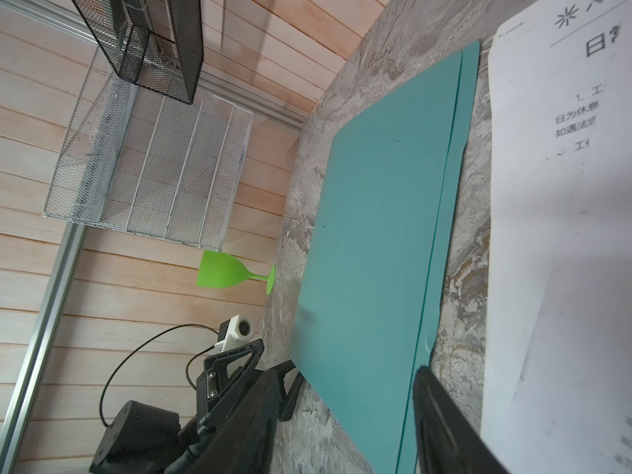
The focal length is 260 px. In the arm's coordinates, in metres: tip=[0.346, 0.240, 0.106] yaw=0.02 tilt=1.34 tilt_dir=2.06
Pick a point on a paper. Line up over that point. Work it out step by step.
Paper: at (625, 399)
Going straight down, the gripper lands at: (501, 392)
Error right in the image ≈ 0.045 m
Error up in the image ≈ -0.005 m
Image right, in the arm's axes = (cos(yaw), sin(yaw)) = (cos(0.02), sin(0.02)) = (1.000, 0.020)
Image up, in the arm's axes = (-sin(yaw), cos(yaw)) = (-0.020, 1.000)
Move = error right * image right + error up * image up = 0.045 * (1.000, 0.020) + (-0.005) * (-0.020, 1.000) = (0.045, -0.004) m
New position = tip + move = (0.346, 0.240) + (0.045, -0.004) = (0.391, 0.236) m
Distance to move = sqrt(0.045^2 + (-0.004)^2) = 0.045 m
Lined up before moving (within 0.02 m)? 0.045 >= 0.02, so no
